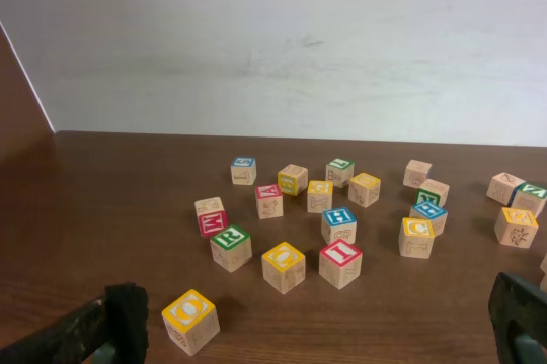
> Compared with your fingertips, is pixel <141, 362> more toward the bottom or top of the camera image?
Bottom.
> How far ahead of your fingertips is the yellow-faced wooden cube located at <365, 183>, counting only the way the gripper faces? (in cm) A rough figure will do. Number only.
31
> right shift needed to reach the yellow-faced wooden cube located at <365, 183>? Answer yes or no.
Yes.
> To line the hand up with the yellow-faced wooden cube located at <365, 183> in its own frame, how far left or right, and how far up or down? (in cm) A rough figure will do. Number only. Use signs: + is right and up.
[7, -12]
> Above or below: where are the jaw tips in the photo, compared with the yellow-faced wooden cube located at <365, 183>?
Below.
